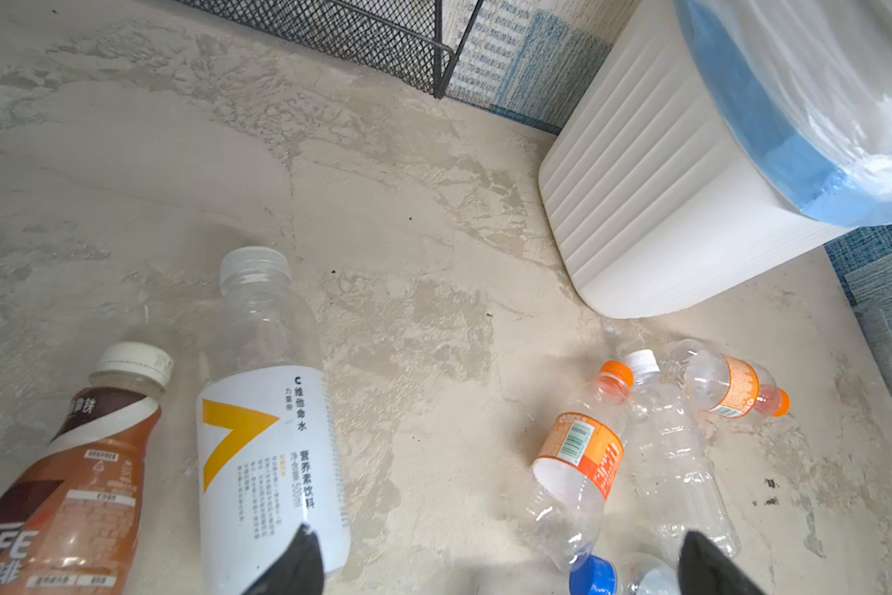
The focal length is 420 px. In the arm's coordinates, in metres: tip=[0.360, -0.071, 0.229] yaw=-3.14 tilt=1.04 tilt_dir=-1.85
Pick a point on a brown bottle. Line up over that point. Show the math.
Brown bottle: at (50, 518)
Going straight down, the gripper lands at: (350, 560)
Gap right in the image ≈ -0.133 m
Gap up in the image ≈ 0.014 m
Image right, in the arm's axes = (cos(yaw), sin(yaw)) = (cos(-3.14), sin(-3.14)) = (-1.000, -0.002)
Image up, in the arm's axes = (-sin(yaw), cos(yaw)) = (0.002, -1.000)
Move = gap right * image right + gap up * image up = -0.133 * (-1.000, -0.002) + 0.014 * (0.002, -1.000) = (0.133, -0.014) m
New position = tip + move = (0.360, -0.071) + (0.133, -0.014) = (0.493, -0.085) m
Length of the move = sqrt(0.133^2 + (-0.014)^2) = 0.134 m
Lined up to begin with (within 0.02 m)? 0.134 >= 0.02, so no
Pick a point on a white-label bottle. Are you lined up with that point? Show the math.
White-label bottle: at (266, 454)
Going straight down, the gripper lands at: (350, 560)
Gap right in the image ≈ -0.056 m
Gap up in the image ≈ 0.042 m
Image right, in the arm's axes = (cos(yaw), sin(yaw)) = (cos(-3.14), sin(-3.14)) = (-1.000, -0.002)
Image up, in the arm's axes = (-sin(yaw), cos(yaw)) = (0.002, -1.000)
Move = gap right * image right + gap up * image up = -0.056 * (-1.000, -0.002) + 0.042 * (0.002, -1.000) = (0.056, -0.042) m
New position = tip + move = (0.360, -0.071) + (0.056, -0.042) = (0.416, -0.113) m
Length of the move = sqrt(0.056^2 + (-0.042)^2) = 0.070 m
Lined up (within 0.02 m)? 0.070 >= 0.02, so no
